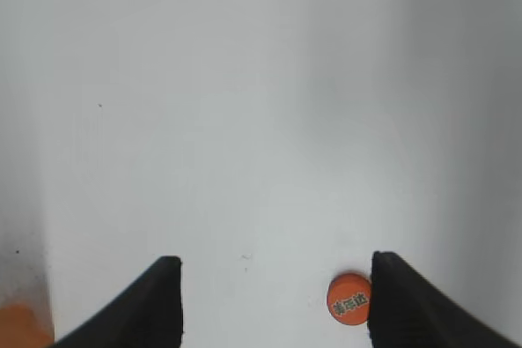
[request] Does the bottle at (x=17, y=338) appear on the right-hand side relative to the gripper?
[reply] No.
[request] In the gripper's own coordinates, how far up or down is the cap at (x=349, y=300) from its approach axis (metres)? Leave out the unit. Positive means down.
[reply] 0.099
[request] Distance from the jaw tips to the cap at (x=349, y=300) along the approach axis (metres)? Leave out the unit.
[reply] 0.119
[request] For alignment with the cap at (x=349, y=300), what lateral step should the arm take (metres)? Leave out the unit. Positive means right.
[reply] 0.047
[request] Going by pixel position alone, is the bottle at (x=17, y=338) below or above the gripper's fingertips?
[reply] Below.
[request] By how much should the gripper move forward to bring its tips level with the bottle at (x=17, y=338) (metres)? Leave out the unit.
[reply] 0.147
